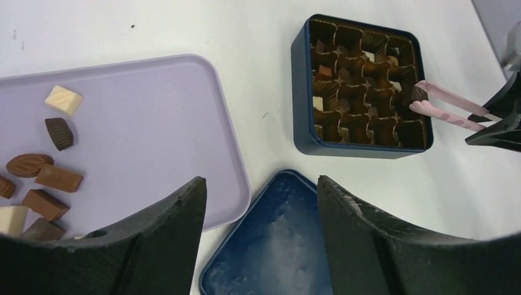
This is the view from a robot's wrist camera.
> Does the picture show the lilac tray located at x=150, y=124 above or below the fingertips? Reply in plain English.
In the picture, the lilac tray located at x=150, y=124 is above the fingertips.
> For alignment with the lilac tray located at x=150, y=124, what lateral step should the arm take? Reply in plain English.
The lateral offset of the lilac tray located at x=150, y=124 from the gripper fingertips is 136 mm to the left.
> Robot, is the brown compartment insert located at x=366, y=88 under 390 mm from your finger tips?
Yes
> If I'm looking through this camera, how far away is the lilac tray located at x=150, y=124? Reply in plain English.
The lilac tray located at x=150, y=124 appears at a camera distance of 322 mm.
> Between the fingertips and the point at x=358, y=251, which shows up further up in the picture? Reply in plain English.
The fingertips are further up in the picture.
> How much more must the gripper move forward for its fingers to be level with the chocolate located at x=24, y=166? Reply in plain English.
The fingertips would draw level with the chocolate located at x=24, y=166 after a forward move of 75 mm.
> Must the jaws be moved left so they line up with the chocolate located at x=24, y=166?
Yes
